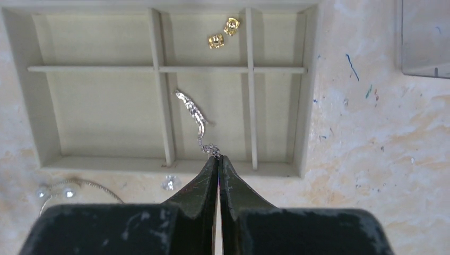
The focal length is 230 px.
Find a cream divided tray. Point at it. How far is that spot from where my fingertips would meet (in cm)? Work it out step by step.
Where the fingertips would meet: pixel (219, 160), depth ≈ 14.9 cm
Cream divided tray: pixel (106, 54), depth ≈ 19.4 cm
Ahead = object depth − fingertip depth = 19.4 − 14.9 = 4.5 cm
Right of the fingertips ≈ -9.7 cm
Down from the fingertips ≈ -8.4 cm
Distance = √(ahead² + right² + down²) = √(4.5² + (-9.7)² + (-8.4)²) = 13.6 cm
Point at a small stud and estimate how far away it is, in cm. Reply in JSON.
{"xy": [216, 39], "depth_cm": 18.1}
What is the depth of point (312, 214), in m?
0.033
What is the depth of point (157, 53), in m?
0.176
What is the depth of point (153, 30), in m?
0.171
